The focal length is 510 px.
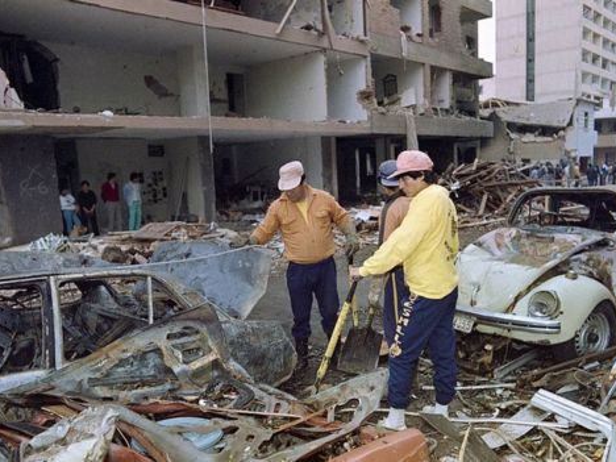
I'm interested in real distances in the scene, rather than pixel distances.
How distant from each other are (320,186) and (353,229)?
12851 mm

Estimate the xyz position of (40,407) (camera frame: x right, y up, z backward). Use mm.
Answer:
(-1354, -893, -2649)

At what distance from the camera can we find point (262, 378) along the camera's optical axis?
387 cm

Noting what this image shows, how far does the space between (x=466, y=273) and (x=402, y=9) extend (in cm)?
1965

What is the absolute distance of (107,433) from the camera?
6.94 ft

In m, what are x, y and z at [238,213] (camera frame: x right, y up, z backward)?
(-2.11, 0.52, -15.86)

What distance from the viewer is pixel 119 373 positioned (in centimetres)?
297

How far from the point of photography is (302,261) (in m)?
4.70

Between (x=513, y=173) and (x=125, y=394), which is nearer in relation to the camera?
(x=125, y=394)

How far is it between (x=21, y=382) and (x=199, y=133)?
1166 centimetres

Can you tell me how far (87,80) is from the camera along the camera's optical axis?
1411cm

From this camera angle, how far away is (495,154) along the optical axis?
26.4 m

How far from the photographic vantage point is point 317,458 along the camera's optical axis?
7.41 ft

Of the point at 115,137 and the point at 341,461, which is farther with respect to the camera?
the point at 115,137

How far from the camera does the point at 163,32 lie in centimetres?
1280

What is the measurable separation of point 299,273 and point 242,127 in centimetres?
935

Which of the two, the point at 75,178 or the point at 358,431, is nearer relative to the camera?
the point at 358,431

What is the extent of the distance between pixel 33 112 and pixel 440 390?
9119 mm

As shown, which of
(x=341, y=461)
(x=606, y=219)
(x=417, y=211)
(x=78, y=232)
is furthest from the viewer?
(x=78, y=232)

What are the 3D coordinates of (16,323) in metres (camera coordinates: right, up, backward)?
(-2.14, -0.68, -3.85)

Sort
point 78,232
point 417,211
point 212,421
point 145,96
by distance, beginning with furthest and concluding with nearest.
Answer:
1. point 145,96
2. point 78,232
3. point 417,211
4. point 212,421

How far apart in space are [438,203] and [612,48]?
79.6 metres

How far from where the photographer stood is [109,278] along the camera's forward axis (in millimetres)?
3484
